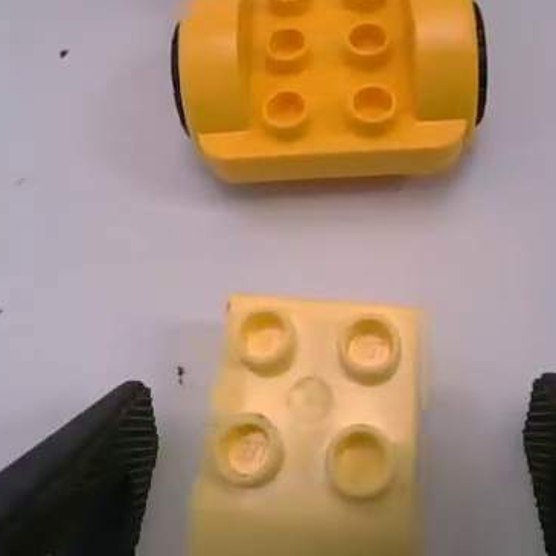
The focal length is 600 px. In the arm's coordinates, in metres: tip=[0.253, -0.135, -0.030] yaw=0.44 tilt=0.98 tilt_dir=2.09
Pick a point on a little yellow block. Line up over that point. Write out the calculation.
Little yellow block: pixel (313, 398)
Going straight down, the gripper lands at: (342, 412)
Gap right in the picture: about -0.003 m
Gap up in the picture: about 0.000 m
Picture right, in the arm's axes = (cos(yaw), sin(yaw)) = (cos(0.44), sin(0.44)) = (0.905, 0.426)
Picture up, in the arm's axes = (-sin(yaw), cos(yaw)) = (-0.426, 0.905)
Move = gap right * picture right + gap up * picture up = -0.003 * (0.905, 0.426) + 0.000 * (-0.426, 0.905) = (-0.003, -0.001) m
New position = tip + move = (0.253, -0.135) + (-0.003, -0.001) = (0.250, -0.136) m
Length of the move = sqrt((-0.003)^2 + (-0.001)^2) = 0.003 m
Lined up before the move (within 0.02 m)? 0.003 < 0.02, so yes
